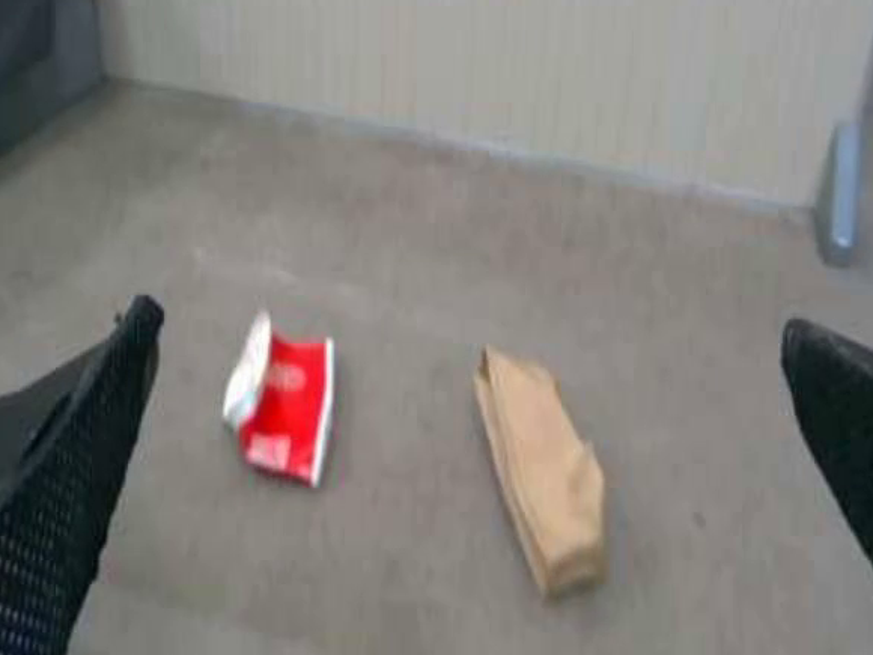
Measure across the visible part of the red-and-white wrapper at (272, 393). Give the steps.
True span ≈ 10.0 cm
Opposite edges: (231, 379), (330, 413)
Span in the image = √((330 − 231)² + (413 − 379)²) = 105 px
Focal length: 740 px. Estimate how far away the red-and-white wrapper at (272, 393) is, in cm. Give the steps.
Distance = focal length × true span ÷ span in the image = 740 × 10.0 ÷ 105 = 70.5 cm
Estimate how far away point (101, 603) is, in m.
0.573
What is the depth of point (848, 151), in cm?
107.1
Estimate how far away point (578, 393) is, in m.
0.793
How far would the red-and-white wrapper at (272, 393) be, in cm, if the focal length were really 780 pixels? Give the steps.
Distance = focal length × true span ÷ span in the image = 780 × 10.0 ÷ 105 = 74.3 cm
